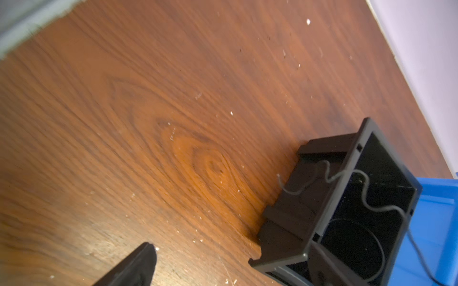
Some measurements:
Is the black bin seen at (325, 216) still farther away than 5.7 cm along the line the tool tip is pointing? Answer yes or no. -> no
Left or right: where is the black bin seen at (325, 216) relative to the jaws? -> right
